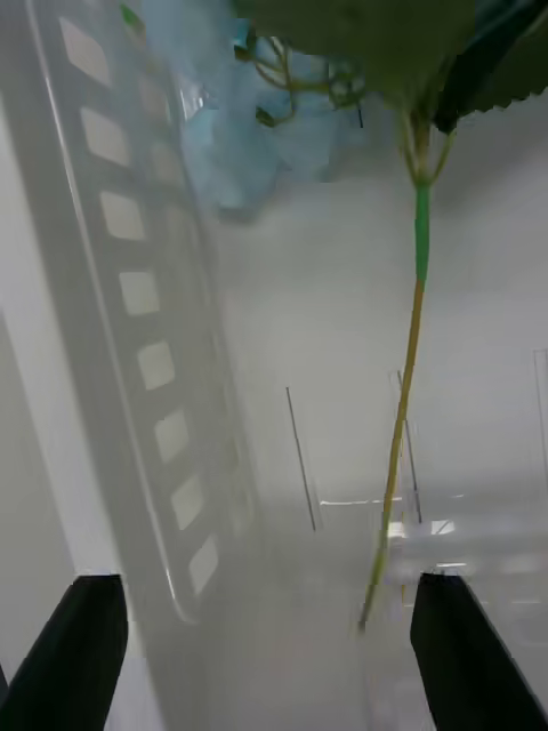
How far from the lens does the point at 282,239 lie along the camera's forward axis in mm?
200

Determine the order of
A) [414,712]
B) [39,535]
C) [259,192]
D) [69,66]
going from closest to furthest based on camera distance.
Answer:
[69,66] < [414,712] < [259,192] < [39,535]

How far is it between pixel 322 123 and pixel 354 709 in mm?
228

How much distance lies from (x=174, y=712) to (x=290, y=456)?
11.1 centimetres

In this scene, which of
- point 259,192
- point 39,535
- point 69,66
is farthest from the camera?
point 39,535

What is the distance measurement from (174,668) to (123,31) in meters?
0.22

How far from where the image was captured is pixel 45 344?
11.9 cm

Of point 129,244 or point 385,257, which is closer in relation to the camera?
point 129,244

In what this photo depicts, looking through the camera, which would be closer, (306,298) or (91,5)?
(91,5)

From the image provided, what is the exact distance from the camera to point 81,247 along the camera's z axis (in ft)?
0.42

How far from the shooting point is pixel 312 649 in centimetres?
18.8

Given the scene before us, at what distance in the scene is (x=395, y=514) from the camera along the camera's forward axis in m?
0.21

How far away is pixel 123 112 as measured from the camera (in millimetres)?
159

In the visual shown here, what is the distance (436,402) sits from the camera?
0.658ft

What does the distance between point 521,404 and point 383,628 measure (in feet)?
0.38

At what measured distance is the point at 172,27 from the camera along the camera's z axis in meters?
0.19

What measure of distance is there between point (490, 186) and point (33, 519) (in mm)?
295

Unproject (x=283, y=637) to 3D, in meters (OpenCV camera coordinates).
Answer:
(0.005, 0.120, 0.195)

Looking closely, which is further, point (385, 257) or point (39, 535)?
point (39, 535)

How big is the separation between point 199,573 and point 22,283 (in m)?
0.12

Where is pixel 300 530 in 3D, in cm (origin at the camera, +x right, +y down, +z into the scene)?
(1.5, 8.3, 22.5)

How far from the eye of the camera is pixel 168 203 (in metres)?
0.18

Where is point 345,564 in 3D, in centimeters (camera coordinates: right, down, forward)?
(3.7, 9.8, 22.0)
